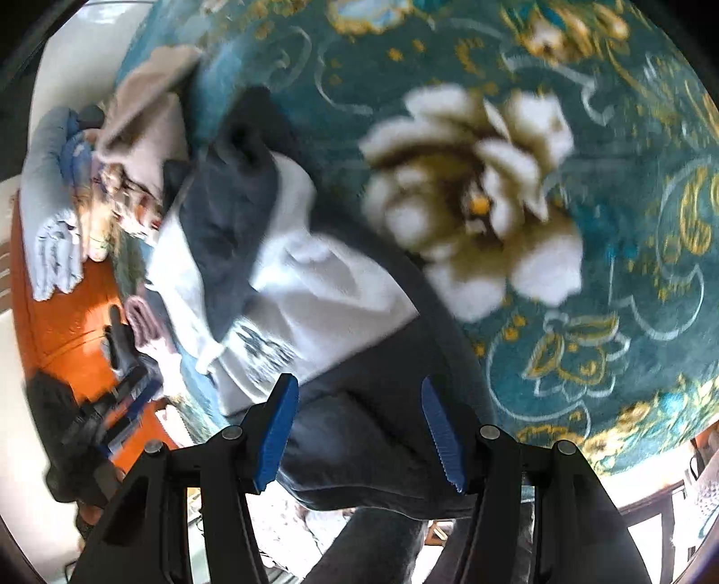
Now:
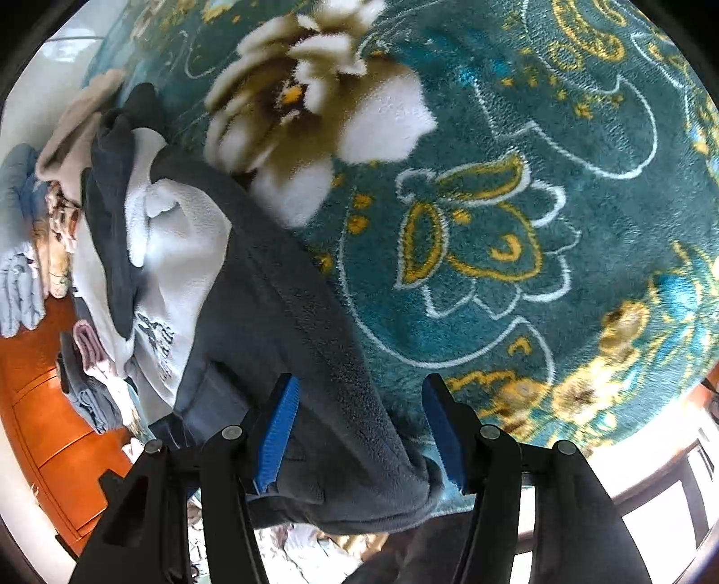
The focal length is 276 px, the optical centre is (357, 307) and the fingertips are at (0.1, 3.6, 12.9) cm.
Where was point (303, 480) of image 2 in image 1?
[415, 481]
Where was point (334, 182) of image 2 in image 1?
[503, 300]
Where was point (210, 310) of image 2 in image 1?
[362, 356]
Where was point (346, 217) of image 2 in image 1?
[504, 326]
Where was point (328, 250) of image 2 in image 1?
[484, 342]
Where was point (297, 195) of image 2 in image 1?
[469, 296]
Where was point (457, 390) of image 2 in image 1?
[533, 433]
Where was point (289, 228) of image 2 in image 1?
[457, 318]
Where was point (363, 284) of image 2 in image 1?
[502, 369]
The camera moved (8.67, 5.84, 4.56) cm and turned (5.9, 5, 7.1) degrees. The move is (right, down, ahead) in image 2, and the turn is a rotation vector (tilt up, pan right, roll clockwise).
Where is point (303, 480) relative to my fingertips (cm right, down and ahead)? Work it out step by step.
Match in image 1: (415, 481)
Lens distortion: too large to triangulate
Estimated depth ≈ 15.2 cm
Right of the camera ≈ -3.5 cm
Down from the camera ≈ 11.3 cm
From the fingertips = (right, down, depth) - fingertips = (-3.5, 11.3, 15.2) - (0.1, 3.6, 12.9) = (-3.6, 7.7, 2.3) cm
Between the fingers? no
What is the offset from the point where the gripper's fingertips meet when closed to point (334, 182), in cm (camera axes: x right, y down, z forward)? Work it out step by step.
Match in image 1: (503, 300)
Lens distortion: too large to triangulate
Estimated depth ≈ 11.6 cm
Right of the camera ≈ -1.1 cm
Down from the camera ≈ -5.7 cm
From the fingertips = (right, down, depth) - fingertips = (-1.1, -5.7, 11.6) - (0.1, 3.6, 12.9) = (-1.2, -9.3, -1.3) cm
Between the fingers? no
